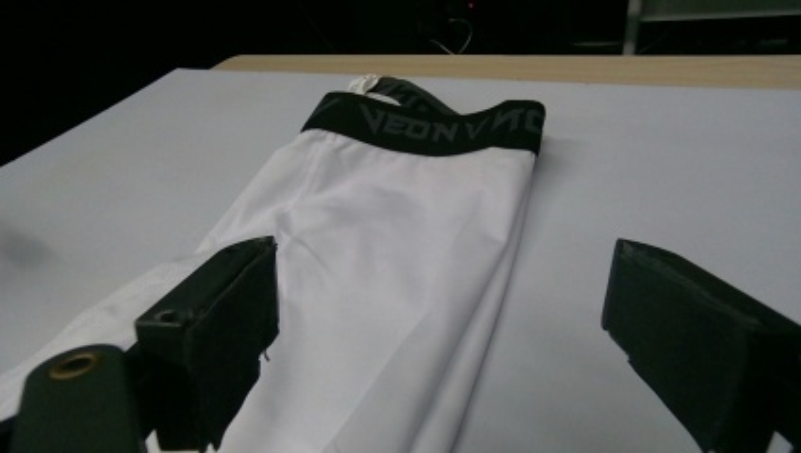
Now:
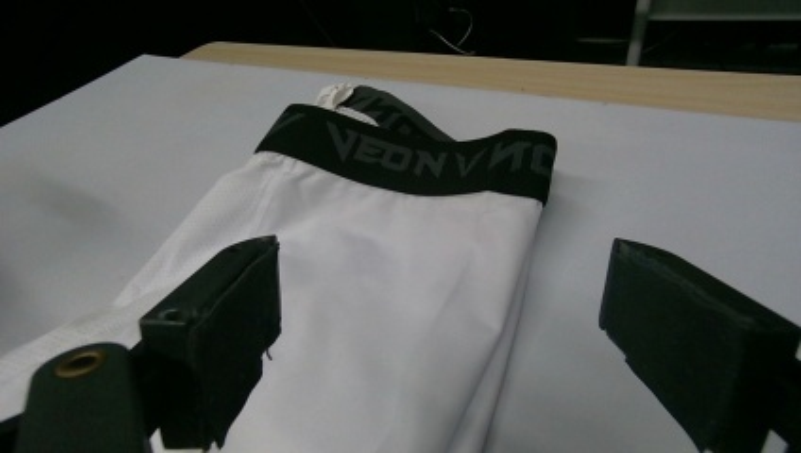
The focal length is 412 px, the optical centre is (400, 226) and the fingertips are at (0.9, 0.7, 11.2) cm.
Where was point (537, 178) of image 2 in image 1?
[530, 135]
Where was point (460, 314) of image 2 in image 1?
[473, 234]
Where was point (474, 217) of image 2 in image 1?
[482, 168]
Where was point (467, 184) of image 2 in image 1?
[475, 143]
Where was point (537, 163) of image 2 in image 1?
[530, 124]
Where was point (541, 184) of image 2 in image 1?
[533, 139]
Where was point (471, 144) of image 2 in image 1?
[477, 115]
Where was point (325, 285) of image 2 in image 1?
[365, 226]
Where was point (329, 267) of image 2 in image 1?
[367, 213]
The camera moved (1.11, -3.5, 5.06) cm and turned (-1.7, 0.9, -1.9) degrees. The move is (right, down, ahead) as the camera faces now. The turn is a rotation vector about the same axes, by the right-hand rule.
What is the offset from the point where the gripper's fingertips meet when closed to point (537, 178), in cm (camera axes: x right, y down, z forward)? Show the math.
Match in image 1: (530, 135)
Lens distortion: small
With the camera's turn undone = (530, 135) rotated by (1.7, -0.9, 1.9) degrees = (527, 127)
Parallax in y = 127 - 178 = -51 px
Pixels from centre = 127 - 226 = -99 px
Depth = (focal length * move down - pixels from centre * move ahead) / parallax = (412 * (-3.5) - (-99) * 5.06) / (-51) = (-1442 - (-500.94)) / (-51) = -941.06 / (-51) = 18.5 cm
Right of the camera = (x - centre x) * depth / focal length = (537 - 400) * 18.5 / 412 = 6.2 cm
Down from the camera = (y - centre y) * depth / focal length = (178 - 226) * 18.5 / 412 = -2.2 cm
From the fingertips = (right, down, depth) - fingertips = (6.2, -2.2, 18.5) - (0.9, 0.7, 11.2) = (5.3, -2.9, 7.3) cm
Between the fingers? no
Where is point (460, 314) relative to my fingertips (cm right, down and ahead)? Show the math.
Match in image 1: (473, 234)
Lens distortion: small
With the camera's turn undone = (473, 234) rotated by (1.7, -0.9, 1.9) degrees = (466, 224)
Parallax in y = 224 - 314 = -90 px
Pixels from centre = 224 - 226 = -2 px
Depth = (focal length * move down - pixels from centre * move ahead) / parallax = (412 * (-3.5) - (-2) * 5.06) / (-90) = (-1442 - (-10.12)) / (-90) = -1431.88 / (-90) = 15.9 cm
Right of the camera = (x - centre x) * depth / focal length = (460 - 400) * 15.9 / 412 = 2.3 cm
Down from the camera = (y - centre y) * depth / focal length = (314 - 226) * 15.9 / 412 = 3.4 cm
From the fingertips = (right, down, depth) - fingertips = (2.3, 3.4, 15.9) - (0.9, 0.7, 11.2) = (1.4, 2.7, 4.7) cm
Between the fingers? no
